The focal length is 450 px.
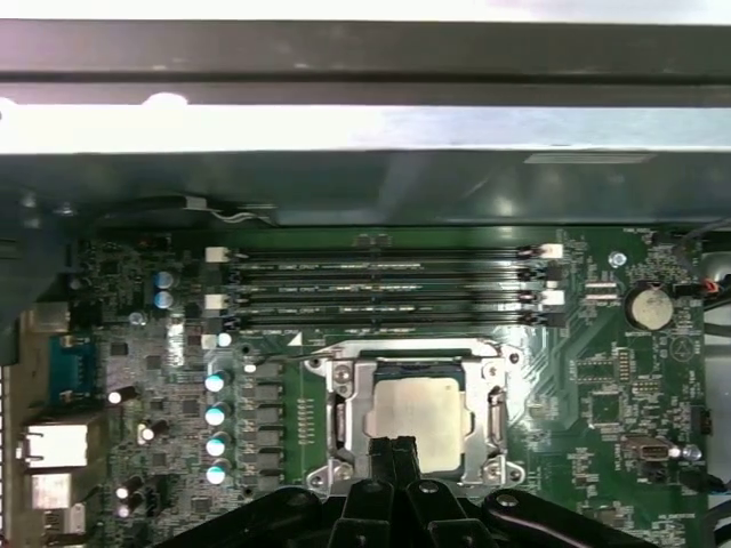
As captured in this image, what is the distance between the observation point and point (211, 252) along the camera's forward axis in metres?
0.195

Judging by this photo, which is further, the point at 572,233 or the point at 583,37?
the point at 572,233

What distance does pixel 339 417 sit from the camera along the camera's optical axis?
209 millimetres

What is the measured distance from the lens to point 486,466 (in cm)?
21.0

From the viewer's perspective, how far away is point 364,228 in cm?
21.1

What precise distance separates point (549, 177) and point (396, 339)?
108mm

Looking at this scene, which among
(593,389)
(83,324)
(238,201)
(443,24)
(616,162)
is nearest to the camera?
(443,24)

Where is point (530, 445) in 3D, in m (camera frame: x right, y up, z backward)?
(0.080, -0.080, -0.217)

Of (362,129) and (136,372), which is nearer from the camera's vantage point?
(362,129)

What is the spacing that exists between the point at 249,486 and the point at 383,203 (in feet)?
0.480

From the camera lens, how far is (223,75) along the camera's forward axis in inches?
2.52

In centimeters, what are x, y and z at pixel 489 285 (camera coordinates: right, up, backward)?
(6.0, -0.3, -21.5)

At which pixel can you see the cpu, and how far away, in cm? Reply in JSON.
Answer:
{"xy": [417, 421], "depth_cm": 20.7}

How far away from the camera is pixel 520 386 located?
21.7 centimetres

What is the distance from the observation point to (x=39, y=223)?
0.151 meters

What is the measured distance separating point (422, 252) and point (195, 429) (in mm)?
135

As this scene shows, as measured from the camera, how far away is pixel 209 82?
0.065 meters

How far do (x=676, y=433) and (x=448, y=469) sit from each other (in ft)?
0.383
